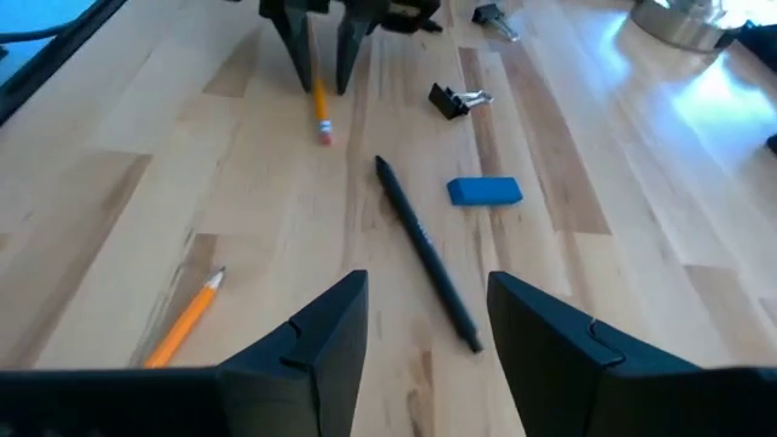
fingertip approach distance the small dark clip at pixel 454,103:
23.3 centimetres
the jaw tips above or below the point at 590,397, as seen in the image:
above
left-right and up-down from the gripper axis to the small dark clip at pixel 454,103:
right: 3.6 centimetres and up: 3.2 centimetres
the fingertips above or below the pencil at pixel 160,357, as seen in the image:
above
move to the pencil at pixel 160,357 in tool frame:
left: 11.5 centimetres, down: 6.2 centimetres and forward: 4.5 centimetres
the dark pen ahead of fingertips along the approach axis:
10.9 centimetres
